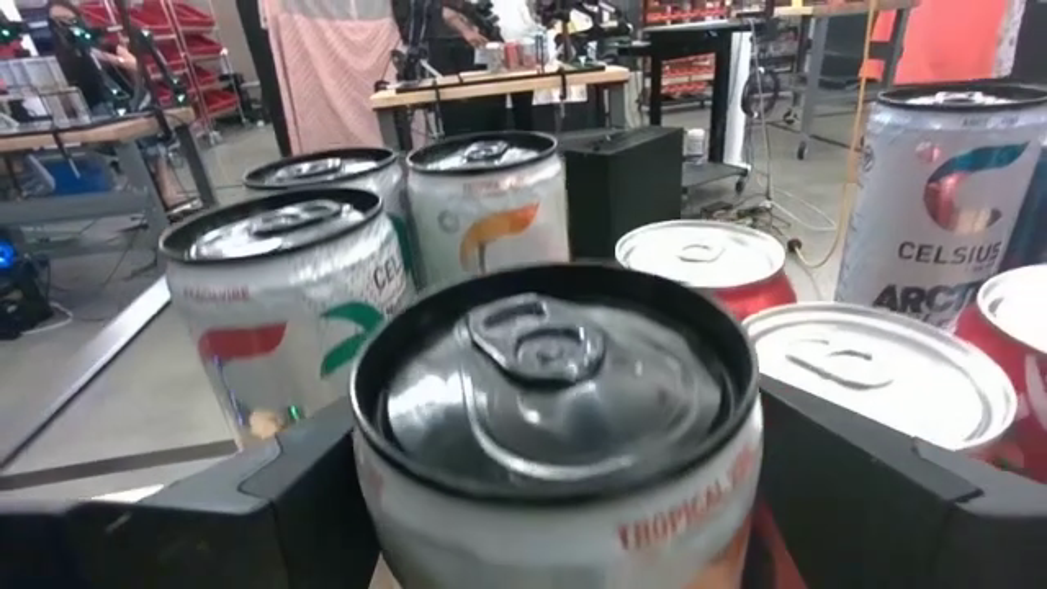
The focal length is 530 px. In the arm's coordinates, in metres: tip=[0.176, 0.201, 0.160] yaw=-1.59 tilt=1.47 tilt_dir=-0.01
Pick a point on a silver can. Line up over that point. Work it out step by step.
Silver can: at (557, 427)
Spot straight below the gripper: (577, 391)
Offset right in the picture ≈ -0.005 m
Offset up in the picture ≈ -0.036 m
Picture right, in the arm's axes = (cos(yaw), sin(yaw)) = (cos(-1.59), sin(-1.59)) = (-0.019, -1.000)
Picture up, in the arm's axes = (-sin(yaw), cos(yaw)) = (1.000, -0.019)
Move = offset right × picture right + offset up × picture up = -0.005 × (-0.019, -1.000) + (-0.036) × (1.000, -0.019) = (-0.036, 0.006) m
Target = tip + move = (0.176, 0.201) + (-0.036, 0.006) = (0.140, 0.207) m
Length of the move = √((-0.036)² + 0.006²) = 0.036 m
Already lined up (within 0.02 m)? 0.036 ≥ 0.02, so no
